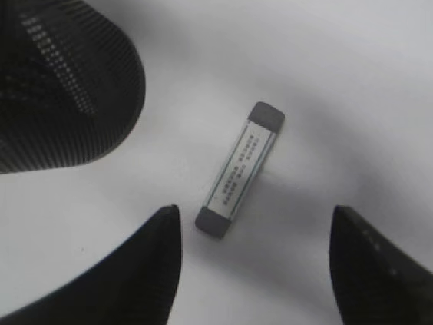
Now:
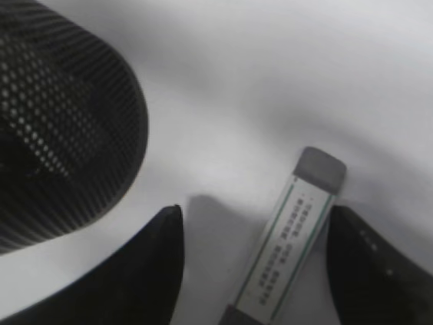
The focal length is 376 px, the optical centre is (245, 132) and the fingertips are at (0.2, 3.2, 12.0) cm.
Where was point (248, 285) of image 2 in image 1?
[215, 192]
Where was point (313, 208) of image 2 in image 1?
[260, 141]
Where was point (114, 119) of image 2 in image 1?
[123, 78]
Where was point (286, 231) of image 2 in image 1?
[242, 156]
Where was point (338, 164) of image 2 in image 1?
[278, 113]
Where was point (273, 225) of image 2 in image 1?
[233, 153]
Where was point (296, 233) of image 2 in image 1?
[248, 157]
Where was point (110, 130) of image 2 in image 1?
[120, 85]
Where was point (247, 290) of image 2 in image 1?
[215, 195]
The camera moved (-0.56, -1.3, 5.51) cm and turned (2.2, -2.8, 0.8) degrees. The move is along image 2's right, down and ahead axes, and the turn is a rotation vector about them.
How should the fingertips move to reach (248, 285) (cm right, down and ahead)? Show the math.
In image 1: (215, 192)
Lens distortion: small
Without the rotation = (215, 192) rotated by (-2.2, 2.8, -0.8) degrees = (234, 207)
Parallax in y = 207 - 285 = -78 px
Pixels from centre = 207 - 132 = 75 px
Depth = (focal length * move down - pixels from centre * move ahead) / parallax = (376 * (-1.3) - 75 * 5.51) / (-78) = (-488.8 - 413.25) / (-78) = -902.05 / (-78) = 11.6 cm
Right of the camera = (x - centre x) * depth / focal length = (248 - 245) * 11.6 / 376 = 0.1 cm
Down from the camera = (y - centre y) * depth / focal length = (285 - 132) * 11.6 / 376 = 4.7 cm
From the fingertips = (right, down, depth) - fingertips = (0.1, 4.7, 11.6) - (0.2, 3.2, 12.0) = (-0.1, 1.5, -0.4) cm
Between the fingers? maybe
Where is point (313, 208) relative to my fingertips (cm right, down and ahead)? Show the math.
In image 1: (260, 141)
Lens distortion: small
Without the rotation = (260, 141) rotated by (-2.2, 2.8, -0.8) degrees = (279, 155)
Parallax in y = 155 - 208 = -53 px
Pixels from centre = 155 - 132 = 23 px
Depth = (focal length * move down - pixels from centre * move ahead) / parallax = (376 * (-1.3) - 23 * 5.51) / (-53) = (-488.8 - 126.73) / (-53) = -615.53 / (-53) = 11.6 cm
Right of the camera = (x - centre x) * depth / focal length = (313 - 245) * 11.6 / 376 = 2.1 cm
Down from the camera = (y - centre y) * depth / focal length = (208 - 132) * 11.6 / 376 = 2.3 cm
From the fingertips = (right, down, depth) - fingertips = (2.1, 2.3, 11.6) - (0.2, 3.2, 12.0) = (1.9, -0.9, -0.4) cm
Between the fingers? yes
